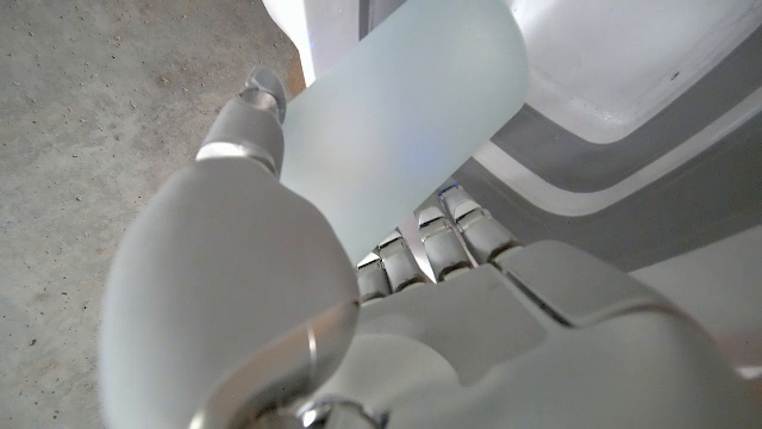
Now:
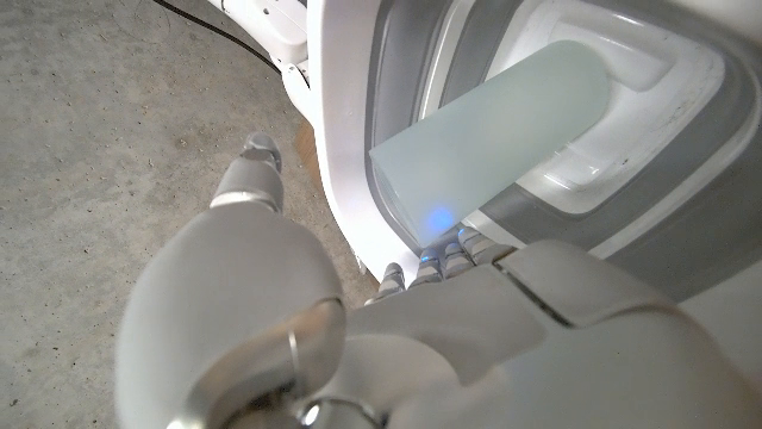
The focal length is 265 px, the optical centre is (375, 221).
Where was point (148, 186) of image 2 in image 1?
[133, 130]
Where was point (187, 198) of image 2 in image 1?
[176, 143]
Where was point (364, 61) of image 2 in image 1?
out of view
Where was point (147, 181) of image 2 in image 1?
[131, 124]
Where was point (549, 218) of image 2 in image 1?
[571, 150]
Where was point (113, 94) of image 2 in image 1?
[79, 22]
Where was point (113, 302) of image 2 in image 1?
[114, 249]
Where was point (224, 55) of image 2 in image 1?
out of view
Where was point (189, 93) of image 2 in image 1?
[166, 21]
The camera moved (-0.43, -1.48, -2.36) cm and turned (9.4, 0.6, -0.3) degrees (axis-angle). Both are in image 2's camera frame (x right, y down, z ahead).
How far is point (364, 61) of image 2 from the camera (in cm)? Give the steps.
Match in image 1: out of view, so can't triangulate
Depth ≈ 18.4 cm
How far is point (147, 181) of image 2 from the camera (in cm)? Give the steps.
Match in image 1: (131, 124)
Lens distortion: small, but non-square pixels can throw off triangulation
Depth ≈ 64.8 cm
